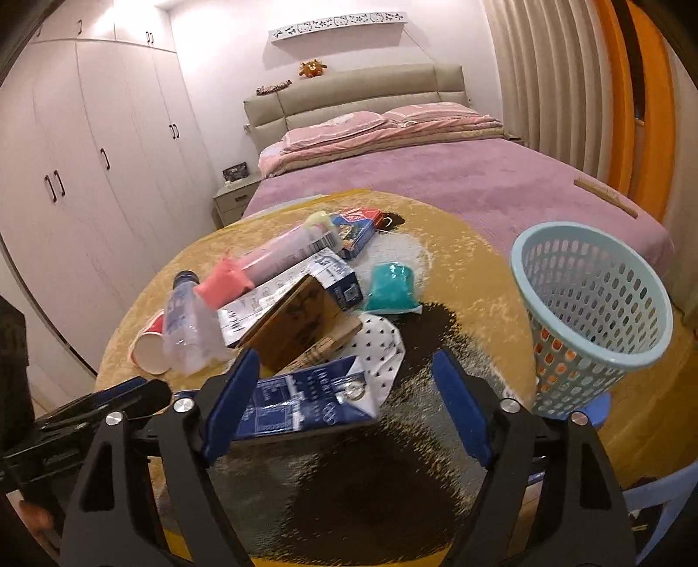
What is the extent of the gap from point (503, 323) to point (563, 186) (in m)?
1.038

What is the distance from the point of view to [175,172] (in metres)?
1.503

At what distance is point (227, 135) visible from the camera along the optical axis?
6.459ft

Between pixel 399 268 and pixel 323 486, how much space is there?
189 mm

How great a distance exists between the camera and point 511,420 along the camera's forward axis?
6.2cm

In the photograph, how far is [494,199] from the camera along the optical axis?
0.762m

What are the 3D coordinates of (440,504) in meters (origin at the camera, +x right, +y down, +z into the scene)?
(0.055, 0.132, 0.113)

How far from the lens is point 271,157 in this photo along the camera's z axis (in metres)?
1.517

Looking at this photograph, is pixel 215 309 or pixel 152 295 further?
pixel 152 295

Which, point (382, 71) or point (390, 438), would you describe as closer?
point (390, 438)

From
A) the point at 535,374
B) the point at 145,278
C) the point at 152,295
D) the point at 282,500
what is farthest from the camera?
the point at 145,278

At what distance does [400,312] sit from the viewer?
220mm

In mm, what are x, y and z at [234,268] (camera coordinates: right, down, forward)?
(-112, -16, 246)

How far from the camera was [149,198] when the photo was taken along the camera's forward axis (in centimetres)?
121.0

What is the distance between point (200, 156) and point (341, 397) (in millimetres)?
2474

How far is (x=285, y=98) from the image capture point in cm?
170.9

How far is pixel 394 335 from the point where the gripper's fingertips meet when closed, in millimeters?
78

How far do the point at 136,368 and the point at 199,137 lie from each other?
2.413 metres

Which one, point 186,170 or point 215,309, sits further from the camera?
point 186,170

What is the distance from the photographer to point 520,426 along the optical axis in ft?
0.193

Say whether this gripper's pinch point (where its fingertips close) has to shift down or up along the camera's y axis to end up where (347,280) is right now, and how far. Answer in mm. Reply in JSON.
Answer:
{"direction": "up", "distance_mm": 40}

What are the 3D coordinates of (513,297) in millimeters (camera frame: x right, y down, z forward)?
(152, 12, 216)

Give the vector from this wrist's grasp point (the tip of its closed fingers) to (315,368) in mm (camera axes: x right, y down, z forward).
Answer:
(-20, 10, 12)

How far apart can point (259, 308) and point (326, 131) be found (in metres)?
1.618

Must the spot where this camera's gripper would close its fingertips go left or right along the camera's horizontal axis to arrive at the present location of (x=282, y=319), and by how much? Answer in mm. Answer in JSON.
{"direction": "left", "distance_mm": 50}

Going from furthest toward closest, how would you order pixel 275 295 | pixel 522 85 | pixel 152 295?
pixel 522 85, pixel 152 295, pixel 275 295

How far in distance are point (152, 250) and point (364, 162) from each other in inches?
50.77
